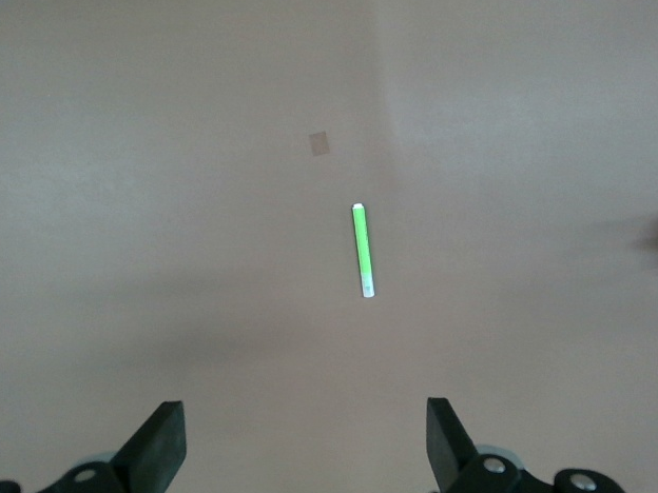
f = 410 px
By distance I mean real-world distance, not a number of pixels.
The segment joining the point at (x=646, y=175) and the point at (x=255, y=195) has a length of 55.0 cm.
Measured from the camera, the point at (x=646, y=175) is 56.7 cm away.
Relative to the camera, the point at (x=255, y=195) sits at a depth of 57.2 cm.
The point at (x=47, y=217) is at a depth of 57.6 cm.
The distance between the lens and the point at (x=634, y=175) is 56.7 cm.
